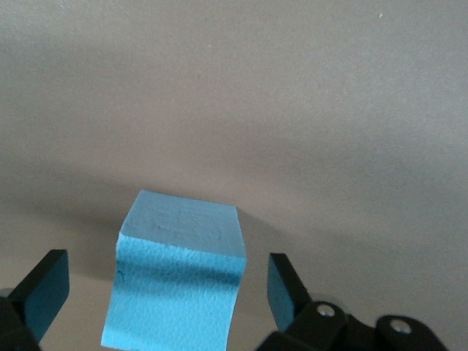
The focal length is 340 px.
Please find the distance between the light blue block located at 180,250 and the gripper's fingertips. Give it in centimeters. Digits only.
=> 3.3
